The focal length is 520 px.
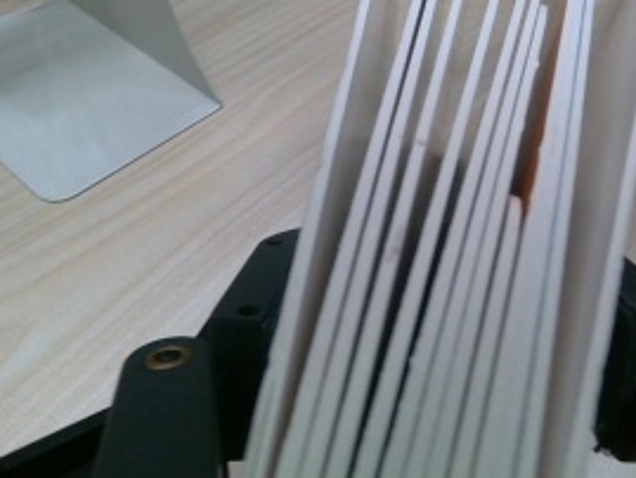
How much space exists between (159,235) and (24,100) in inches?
4.16

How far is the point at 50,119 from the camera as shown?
243 mm

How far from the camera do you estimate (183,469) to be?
0.056 meters

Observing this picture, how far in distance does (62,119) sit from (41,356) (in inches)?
4.51

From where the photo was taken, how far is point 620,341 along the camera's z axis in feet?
0.247

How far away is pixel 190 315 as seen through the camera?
18.3 centimetres

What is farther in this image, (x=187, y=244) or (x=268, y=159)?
(x=268, y=159)

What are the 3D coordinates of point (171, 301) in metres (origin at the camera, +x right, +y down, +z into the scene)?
(-0.050, 0.022, 0.187)

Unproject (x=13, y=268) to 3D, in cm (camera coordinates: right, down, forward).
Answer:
(-10.7, 1.1, 19.7)

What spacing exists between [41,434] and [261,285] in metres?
0.114

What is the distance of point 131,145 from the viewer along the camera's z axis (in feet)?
0.765

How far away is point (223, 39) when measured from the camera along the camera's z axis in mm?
282

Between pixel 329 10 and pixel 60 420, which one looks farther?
pixel 329 10

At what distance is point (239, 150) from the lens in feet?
0.760

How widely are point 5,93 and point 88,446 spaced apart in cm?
23.3

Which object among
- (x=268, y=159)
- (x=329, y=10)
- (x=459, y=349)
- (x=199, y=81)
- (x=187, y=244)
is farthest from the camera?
(x=329, y=10)

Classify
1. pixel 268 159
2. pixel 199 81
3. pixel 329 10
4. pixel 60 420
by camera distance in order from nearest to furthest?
pixel 60 420 < pixel 268 159 < pixel 199 81 < pixel 329 10

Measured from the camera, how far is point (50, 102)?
9.87 inches

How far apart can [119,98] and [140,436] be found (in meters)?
0.221

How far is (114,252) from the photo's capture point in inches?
7.89

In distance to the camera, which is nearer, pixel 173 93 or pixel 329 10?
pixel 173 93

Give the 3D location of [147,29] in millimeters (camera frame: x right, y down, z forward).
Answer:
(-79, -99, 255)

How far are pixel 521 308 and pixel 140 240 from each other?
0.165 meters
